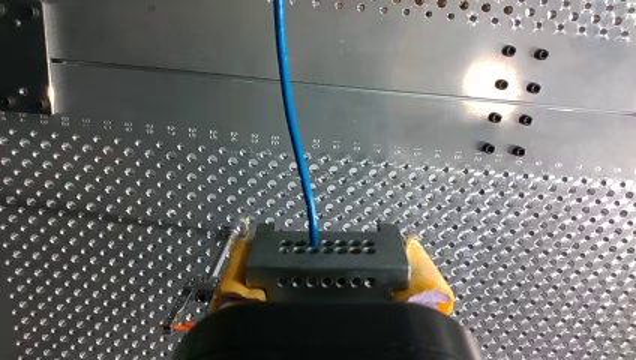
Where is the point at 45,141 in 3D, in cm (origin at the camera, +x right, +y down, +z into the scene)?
(-26.4, -4.9, 43.7)

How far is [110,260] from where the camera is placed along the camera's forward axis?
0.476m

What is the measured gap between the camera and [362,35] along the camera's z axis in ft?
1.340

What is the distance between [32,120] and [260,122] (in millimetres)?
216

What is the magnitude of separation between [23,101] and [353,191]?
323 mm

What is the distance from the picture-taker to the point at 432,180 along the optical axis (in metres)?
0.453

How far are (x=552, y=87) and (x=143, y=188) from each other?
0.406m

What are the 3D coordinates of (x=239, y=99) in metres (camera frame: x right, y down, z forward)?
(-0.076, -0.088, 0.426)

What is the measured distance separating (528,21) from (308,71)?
0.663 feet

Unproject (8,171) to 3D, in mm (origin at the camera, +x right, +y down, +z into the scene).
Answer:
(-307, -21, 446)

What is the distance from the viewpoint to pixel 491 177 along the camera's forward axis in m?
0.451

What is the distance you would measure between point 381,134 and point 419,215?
0.308ft

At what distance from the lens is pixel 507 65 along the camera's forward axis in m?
0.417

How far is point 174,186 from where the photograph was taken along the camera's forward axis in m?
0.452

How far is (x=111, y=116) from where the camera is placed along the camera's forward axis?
43.0 centimetres

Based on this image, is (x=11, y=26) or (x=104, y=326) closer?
(x=11, y=26)

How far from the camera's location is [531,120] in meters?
0.428

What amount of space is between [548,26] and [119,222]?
451 millimetres

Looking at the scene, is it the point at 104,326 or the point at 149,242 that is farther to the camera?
the point at 104,326

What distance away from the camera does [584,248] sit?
0.475m

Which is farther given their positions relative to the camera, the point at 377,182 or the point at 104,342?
the point at 104,342
